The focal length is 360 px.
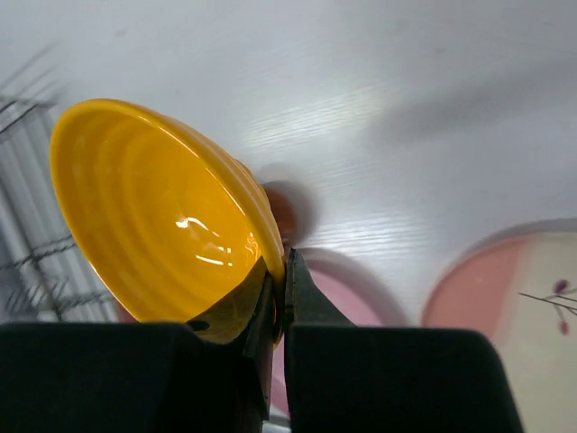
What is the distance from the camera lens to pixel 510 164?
0.866 feet

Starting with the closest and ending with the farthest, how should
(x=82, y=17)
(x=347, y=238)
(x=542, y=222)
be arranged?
1. (x=542, y=222)
2. (x=347, y=238)
3. (x=82, y=17)

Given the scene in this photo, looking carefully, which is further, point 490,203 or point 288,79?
point 288,79

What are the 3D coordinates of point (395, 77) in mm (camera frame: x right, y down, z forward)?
(81, -111, 284)

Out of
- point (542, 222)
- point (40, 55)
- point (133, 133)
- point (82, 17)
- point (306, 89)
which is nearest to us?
point (133, 133)

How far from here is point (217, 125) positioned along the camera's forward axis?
378mm

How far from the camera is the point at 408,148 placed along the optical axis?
11.59 inches

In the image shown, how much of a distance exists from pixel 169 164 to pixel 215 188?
0.024 metres

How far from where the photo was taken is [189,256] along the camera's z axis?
0.192 m

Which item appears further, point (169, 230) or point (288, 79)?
point (288, 79)

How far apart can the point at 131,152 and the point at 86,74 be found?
0.382m

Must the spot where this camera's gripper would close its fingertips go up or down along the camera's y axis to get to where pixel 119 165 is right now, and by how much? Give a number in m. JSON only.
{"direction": "up", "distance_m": 0.042}

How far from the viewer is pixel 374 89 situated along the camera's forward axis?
294 millimetres

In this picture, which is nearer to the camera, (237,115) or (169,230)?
(169,230)

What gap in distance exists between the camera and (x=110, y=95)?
17.50 inches

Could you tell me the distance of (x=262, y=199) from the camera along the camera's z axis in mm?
136

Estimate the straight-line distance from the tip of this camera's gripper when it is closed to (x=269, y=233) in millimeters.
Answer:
33

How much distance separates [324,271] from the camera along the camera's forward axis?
36.5 cm

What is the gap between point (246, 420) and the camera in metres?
0.069

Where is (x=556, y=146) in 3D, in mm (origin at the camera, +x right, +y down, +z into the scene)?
(185, -48, 248)

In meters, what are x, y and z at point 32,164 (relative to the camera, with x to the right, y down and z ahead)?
(-0.430, -0.082, 0.571)

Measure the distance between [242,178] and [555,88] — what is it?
23.9 cm

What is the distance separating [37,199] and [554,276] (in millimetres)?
716

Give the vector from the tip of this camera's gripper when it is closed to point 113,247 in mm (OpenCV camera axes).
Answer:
(-90, -1, 35)

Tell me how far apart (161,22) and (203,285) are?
321 millimetres

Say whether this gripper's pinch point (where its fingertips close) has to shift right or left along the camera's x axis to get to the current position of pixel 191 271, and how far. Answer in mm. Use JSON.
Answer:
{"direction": "left", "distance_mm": 51}

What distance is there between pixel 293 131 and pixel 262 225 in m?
0.235
